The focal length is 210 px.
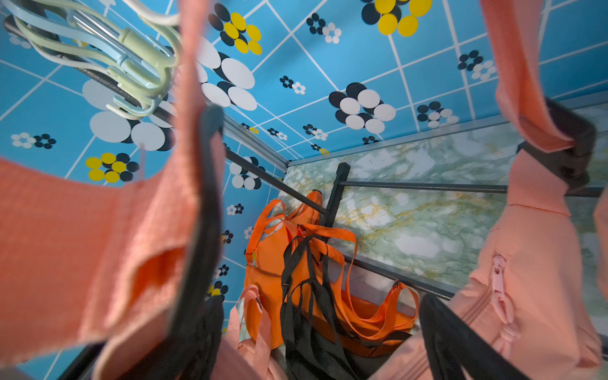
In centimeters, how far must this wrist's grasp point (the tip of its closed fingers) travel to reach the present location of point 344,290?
42.2

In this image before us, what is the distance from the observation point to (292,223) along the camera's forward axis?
2.233ft

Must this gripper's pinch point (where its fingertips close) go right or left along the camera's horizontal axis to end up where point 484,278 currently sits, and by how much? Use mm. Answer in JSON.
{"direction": "right", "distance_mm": 193}

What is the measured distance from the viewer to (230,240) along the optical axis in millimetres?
801

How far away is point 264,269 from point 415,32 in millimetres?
663

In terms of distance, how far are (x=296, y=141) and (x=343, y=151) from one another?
0.181m

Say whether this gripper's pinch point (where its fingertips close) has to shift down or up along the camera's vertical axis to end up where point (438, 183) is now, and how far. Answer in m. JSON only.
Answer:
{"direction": "up", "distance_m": 0.055}

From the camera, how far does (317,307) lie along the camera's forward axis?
83mm

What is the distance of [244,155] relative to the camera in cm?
83.9

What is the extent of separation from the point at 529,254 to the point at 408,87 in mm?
361

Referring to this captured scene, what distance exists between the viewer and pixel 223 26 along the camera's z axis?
467 millimetres

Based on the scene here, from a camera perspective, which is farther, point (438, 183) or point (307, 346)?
point (438, 183)

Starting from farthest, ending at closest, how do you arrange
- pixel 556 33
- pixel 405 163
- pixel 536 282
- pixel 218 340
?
pixel 405 163
pixel 556 33
pixel 536 282
pixel 218 340

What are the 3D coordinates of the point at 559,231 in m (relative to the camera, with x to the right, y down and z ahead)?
(0.247, 0.043, 0.214)

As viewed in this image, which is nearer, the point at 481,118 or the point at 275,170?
the point at 481,118

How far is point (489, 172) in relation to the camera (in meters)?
0.398

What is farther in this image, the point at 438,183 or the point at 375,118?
the point at 375,118

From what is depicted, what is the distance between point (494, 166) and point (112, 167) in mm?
901

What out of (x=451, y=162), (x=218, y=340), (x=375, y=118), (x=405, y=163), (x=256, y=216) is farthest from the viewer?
(x=256, y=216)

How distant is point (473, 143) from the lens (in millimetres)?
438

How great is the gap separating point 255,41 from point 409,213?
495 mm

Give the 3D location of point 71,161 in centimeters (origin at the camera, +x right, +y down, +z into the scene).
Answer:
(-60.2, -5.5, 52.1)

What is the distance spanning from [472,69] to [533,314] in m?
0.377

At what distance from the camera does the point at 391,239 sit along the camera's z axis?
0.462m

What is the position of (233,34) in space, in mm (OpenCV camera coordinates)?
(-185, -318, 477)

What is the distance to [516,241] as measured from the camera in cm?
23.2

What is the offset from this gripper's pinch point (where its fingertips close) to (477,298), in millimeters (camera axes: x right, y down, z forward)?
(180, 67, 142)
